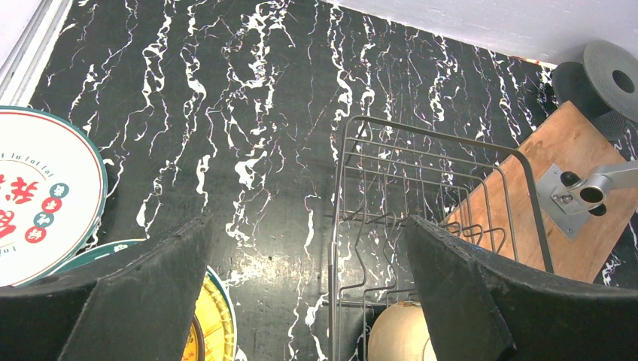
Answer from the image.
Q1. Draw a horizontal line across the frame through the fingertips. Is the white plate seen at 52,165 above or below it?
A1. The white plate seen at 52,165 appears above the fingertips in the frame.

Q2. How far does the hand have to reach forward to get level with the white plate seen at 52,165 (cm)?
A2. Close to 15.8 cm.

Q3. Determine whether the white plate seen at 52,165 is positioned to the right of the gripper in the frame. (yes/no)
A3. No.

